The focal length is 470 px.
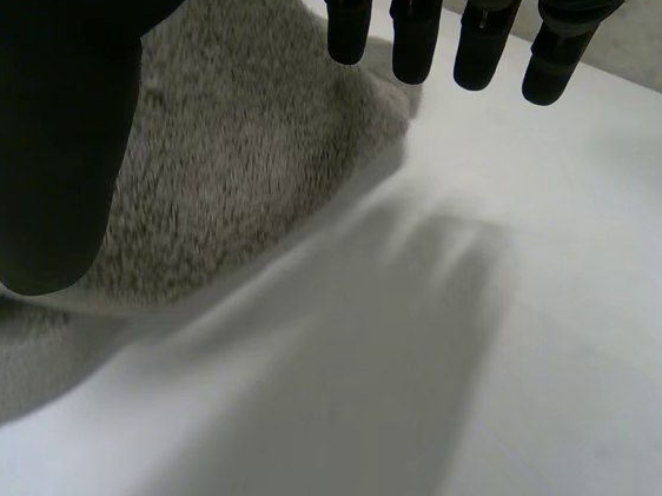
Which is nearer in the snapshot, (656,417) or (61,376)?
(61,376)

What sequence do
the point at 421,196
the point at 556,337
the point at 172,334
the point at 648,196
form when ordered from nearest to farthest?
the point at 172,334 → the point at 556,337 → the point at 421,196 → the point at 648,196

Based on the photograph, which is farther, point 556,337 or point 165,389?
point 556,337

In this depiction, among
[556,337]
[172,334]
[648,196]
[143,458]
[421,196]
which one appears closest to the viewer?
[143,458]

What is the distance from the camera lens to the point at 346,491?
127mm

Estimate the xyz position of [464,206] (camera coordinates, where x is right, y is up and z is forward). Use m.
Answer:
(0.072, 0.022, 0.250)

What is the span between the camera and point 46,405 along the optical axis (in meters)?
0.130

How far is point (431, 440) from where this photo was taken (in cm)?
14.4

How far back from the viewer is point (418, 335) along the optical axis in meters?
0.174

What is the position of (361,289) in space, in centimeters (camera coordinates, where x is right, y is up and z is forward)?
(1.2, -1.6, 18.6)

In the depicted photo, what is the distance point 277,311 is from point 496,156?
206 millimetres

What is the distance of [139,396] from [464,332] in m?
0.118

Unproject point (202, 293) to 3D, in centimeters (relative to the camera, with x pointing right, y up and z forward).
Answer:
(-4.7, -1.7, 17.0)

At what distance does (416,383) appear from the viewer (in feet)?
0.519

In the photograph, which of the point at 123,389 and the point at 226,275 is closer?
the point at 123,389

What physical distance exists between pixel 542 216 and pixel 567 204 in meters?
0.029

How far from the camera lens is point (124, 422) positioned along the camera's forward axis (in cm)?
12.9

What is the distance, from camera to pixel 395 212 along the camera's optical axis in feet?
0.761

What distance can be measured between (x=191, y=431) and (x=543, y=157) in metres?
0.291

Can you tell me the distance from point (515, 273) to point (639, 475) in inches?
3.59

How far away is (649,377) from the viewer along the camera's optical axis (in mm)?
183

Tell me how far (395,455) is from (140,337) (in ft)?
0.289

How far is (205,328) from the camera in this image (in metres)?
0.159
